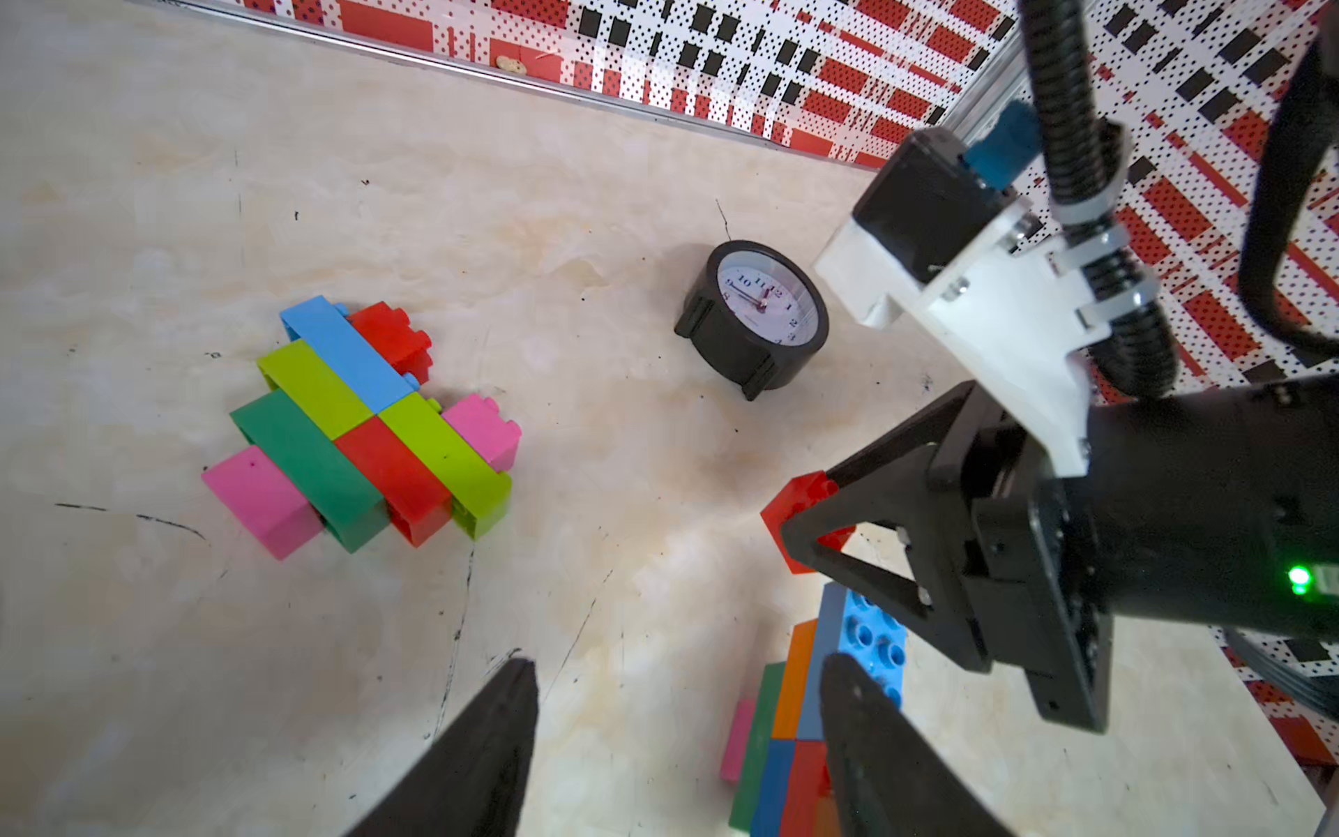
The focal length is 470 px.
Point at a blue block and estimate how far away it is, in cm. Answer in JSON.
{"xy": [314, 321], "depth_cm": 21.7}
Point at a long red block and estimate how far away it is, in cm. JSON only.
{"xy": [415, 495], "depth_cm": 19.9}
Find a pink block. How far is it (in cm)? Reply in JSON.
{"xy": [248, 480], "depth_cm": 17.9}
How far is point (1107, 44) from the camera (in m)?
0.526
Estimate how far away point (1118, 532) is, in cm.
11.8
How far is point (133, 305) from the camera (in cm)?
22.0
